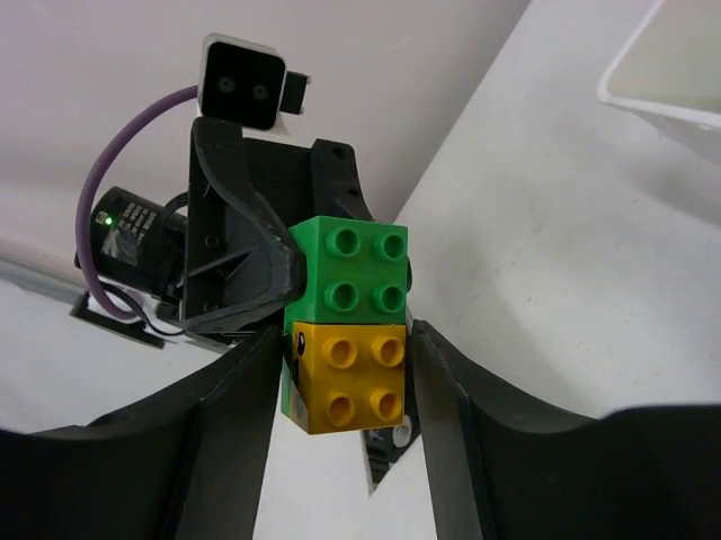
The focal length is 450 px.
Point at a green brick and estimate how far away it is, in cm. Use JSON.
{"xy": [356, 258], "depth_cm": 13.5}
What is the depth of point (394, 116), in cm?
64.9
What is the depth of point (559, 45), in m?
0.441
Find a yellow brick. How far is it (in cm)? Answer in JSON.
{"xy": [352, 366], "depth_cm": 13.3}
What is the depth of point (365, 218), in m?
0.195
